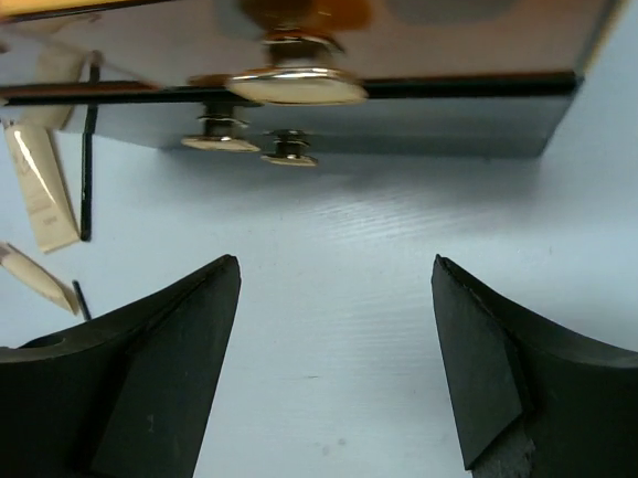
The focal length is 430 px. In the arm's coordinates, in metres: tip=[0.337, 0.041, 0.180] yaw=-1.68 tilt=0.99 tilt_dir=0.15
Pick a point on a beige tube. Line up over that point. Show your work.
Beige tube: at (30, 147)
Going straight down, the gripper lands at: (432, 256)
Error right in the image: about -0.384 m
Error up in the image: about 0.099 m
Image right, in the arm's axes = (cos(yaw), sin(yaw)) = (cos(-1.68), sin(-1.68)) = (-0.109, -0.994)
Image up, in the arm's axes = (-sin(yaw), cos(yaw)) = (0.994, -0.109)
Move = error right * image right + error up * image up = -0.384 * (-0.109, -0.994) + 0.099 * (0.994, -0.109) = (0.140, 0.371) m
New position = tip + move = (0.337, 0.041) + (0.140, 0.371) = (0.477, 0.412) m
Length of the move = sqrt(0.140^2 + 0.371^2) = 0.397 m
Lined up to begin with (within 0.02 m)? 0.397 >= 0.02, so no
